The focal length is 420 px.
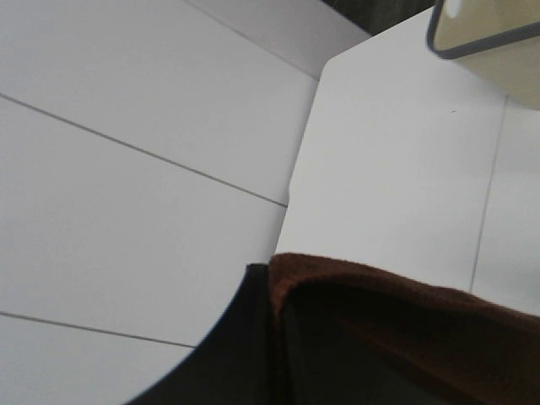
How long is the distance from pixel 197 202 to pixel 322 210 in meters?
0.316

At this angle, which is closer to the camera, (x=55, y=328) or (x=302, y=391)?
(x=302, y=391)

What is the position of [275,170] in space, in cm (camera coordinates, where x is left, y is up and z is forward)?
(-2.0, 3.8, 117.6)

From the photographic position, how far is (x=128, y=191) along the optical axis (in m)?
0.973

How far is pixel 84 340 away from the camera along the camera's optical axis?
0.911 m

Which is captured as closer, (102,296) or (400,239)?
(400,239)

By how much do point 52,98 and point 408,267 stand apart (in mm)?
801

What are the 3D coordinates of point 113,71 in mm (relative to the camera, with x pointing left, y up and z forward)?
(358, 261, 970)

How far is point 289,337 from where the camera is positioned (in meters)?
0.080

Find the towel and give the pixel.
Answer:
(405, 337)

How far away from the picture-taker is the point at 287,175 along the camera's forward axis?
1196 millimetres

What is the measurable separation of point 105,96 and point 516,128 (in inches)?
32.40

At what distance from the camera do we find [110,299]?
940 mm

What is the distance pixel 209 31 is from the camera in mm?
1097

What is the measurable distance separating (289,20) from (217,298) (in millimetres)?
813

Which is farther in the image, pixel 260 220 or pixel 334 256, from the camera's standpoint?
pixel 260 220

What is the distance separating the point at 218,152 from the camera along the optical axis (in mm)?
1092

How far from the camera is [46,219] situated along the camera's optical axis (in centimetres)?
88.9
